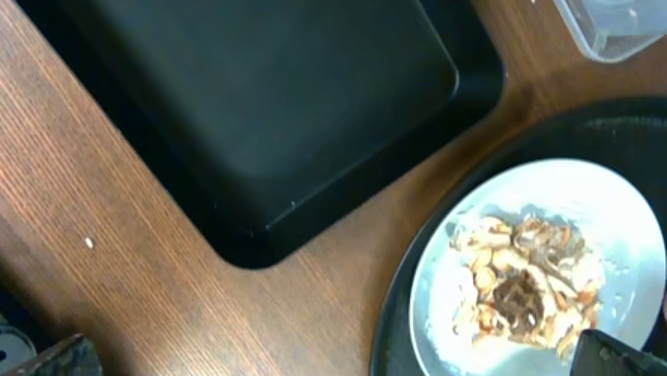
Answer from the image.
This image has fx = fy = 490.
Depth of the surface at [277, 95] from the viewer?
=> around 28.9 cm
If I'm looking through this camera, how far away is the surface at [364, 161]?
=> around 30.5 cm
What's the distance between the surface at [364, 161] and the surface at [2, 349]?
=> around 22.8 cm
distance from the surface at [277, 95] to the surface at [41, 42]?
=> around 12.9 cm
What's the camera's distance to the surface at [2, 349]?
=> around 26.6 cm
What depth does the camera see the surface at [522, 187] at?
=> around 31.9 cm
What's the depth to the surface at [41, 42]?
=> around 26.4 cm
